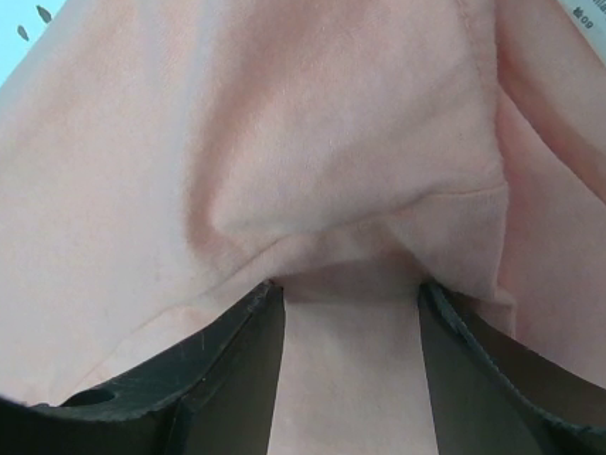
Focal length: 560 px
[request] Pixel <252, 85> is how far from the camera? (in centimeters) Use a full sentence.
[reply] Pixel <252, 85> has a depth from the camera of 13.7 cm.
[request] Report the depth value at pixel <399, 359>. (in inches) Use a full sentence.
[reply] In camera coordinates, pixel <399, 359> has a depth of 6.2 in.
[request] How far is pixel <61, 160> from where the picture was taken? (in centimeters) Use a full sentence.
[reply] The range from the camera to pixel <61, 160> is 18.4 cm.
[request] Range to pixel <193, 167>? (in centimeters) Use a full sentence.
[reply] In this image, the depth of pixel <193, 167> is roughly 14.8 cm.
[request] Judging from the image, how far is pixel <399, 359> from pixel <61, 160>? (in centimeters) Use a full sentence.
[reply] The distance separating pixel <399, 359> and pixel <61, 160> is roughly 12.2 cm.
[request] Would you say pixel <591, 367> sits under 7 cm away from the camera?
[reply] no
